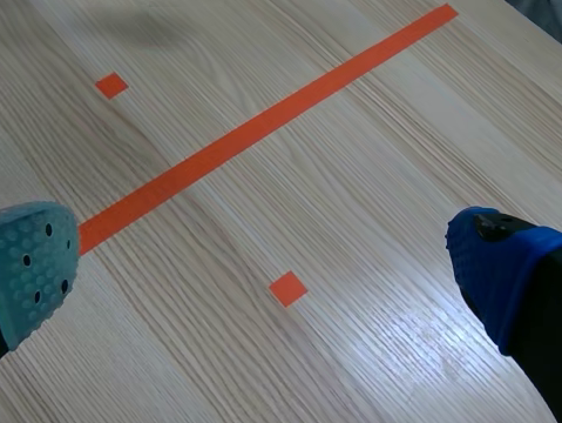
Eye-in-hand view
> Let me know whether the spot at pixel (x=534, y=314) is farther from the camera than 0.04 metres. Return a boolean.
true
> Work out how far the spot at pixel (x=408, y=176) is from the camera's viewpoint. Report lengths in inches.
The spot at pixel (x=408, y=176) sits about 14.5 inches away.
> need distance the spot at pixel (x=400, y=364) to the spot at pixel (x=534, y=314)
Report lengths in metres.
Roughly 0.236 metres.
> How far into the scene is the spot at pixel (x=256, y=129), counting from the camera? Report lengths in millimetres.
373 millimetres or so.
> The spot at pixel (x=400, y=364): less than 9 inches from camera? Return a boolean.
false
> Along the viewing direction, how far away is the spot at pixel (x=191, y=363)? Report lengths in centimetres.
The spot at pixel (x=191, y=363) sits about 29.0 centimetres away.
